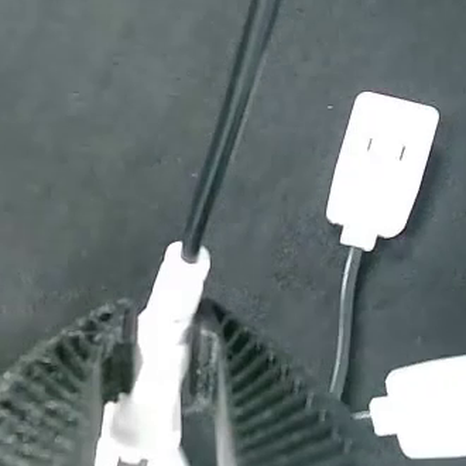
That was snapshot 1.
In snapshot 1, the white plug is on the right.
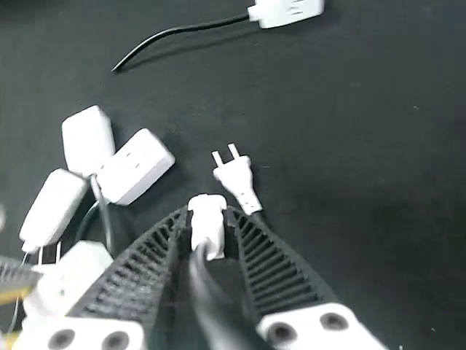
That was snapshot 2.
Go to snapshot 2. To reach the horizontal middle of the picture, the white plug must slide right.
